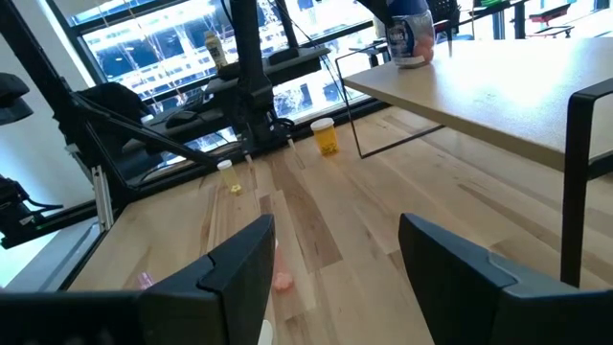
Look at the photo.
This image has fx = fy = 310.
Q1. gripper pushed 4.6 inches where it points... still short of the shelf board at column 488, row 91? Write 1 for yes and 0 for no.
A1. 1

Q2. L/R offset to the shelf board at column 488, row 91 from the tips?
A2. That's 14.0 centimeters right.

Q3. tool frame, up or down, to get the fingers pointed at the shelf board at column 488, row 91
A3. It's up.

